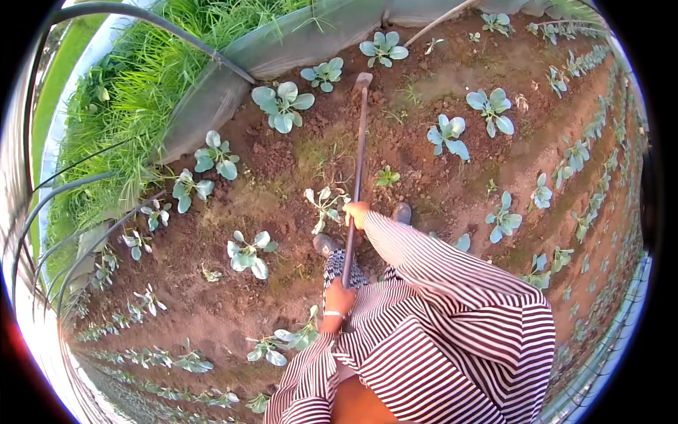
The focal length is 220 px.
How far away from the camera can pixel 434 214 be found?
1.167 metres

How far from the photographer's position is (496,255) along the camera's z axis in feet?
3.651

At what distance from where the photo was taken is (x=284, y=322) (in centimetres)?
125.8

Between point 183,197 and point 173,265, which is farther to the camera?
point 173,265

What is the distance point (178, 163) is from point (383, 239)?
1.399 m

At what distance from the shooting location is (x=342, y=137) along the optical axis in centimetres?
118.5

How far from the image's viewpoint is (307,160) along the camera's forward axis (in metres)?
1.231

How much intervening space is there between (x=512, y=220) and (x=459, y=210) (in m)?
0.359

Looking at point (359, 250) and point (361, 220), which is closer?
point (361, 220)

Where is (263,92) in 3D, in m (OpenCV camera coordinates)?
(-0.325, -0.558, 0.974)

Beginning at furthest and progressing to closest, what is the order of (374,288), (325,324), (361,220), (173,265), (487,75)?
(173,265) → (487,75) → (361,220) → (374,288) → (325,324)

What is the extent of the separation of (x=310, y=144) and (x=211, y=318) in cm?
143.7

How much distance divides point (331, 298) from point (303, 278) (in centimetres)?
83.1

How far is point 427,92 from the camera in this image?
1095mm

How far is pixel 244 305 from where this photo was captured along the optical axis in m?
1.282

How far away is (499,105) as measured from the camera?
32.86 inches

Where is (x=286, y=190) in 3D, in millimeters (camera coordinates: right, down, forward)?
(-235, -66, 1246)

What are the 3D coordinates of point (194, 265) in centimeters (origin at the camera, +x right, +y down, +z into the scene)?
(-93.3, 44.7, 126.8)

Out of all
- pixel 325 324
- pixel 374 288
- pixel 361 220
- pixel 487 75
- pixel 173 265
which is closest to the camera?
pixel 325 324

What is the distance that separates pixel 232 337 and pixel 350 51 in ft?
6.884

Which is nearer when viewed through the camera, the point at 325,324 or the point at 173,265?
the point at 325,324

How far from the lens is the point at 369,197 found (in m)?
1.162

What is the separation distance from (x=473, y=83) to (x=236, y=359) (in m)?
2.666
